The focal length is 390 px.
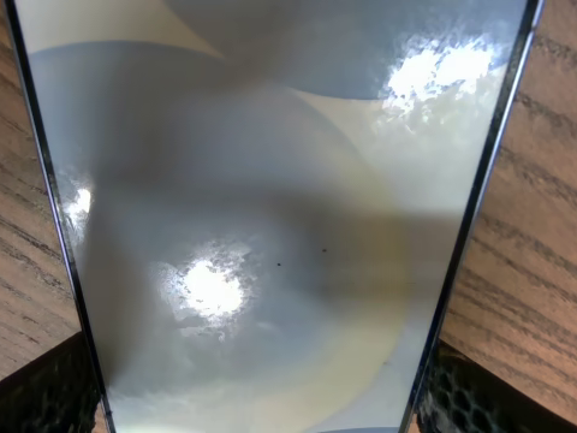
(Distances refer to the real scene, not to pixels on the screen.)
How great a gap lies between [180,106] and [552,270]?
0.278 feet

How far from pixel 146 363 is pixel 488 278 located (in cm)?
8.0

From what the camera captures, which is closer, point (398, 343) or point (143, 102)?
point (143, 102)

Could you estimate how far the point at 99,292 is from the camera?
0.262 ft

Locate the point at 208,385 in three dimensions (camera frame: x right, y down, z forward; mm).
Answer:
(-19, 40, 92)

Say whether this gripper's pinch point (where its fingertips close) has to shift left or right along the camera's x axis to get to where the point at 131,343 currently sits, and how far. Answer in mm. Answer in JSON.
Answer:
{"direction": "left", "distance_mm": 28}

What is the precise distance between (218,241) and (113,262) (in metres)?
0.02

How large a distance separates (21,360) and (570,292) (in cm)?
13.5

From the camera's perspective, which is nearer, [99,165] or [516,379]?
[99,165]

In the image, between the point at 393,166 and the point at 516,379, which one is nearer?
the point at 393,166

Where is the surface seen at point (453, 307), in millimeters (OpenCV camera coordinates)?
(38, 21, 92)

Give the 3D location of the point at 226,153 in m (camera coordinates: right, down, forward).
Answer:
(-0.011, -0.011, 0.068)

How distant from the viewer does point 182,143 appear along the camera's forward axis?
0.07 m

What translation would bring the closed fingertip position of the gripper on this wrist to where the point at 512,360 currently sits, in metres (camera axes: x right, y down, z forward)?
(0.063, 0.002, 0.006)

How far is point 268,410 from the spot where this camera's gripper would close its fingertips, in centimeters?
1.4

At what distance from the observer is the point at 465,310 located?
0.304 feet

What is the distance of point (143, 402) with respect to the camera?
0.09 metres

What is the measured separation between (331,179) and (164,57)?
3.5cm

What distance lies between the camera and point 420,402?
94 millimetres

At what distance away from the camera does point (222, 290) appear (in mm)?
80

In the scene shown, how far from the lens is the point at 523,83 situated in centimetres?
7.0

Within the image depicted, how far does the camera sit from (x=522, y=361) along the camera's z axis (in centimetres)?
10.1

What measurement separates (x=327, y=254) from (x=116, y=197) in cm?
4.2

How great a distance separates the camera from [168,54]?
61 millimetres
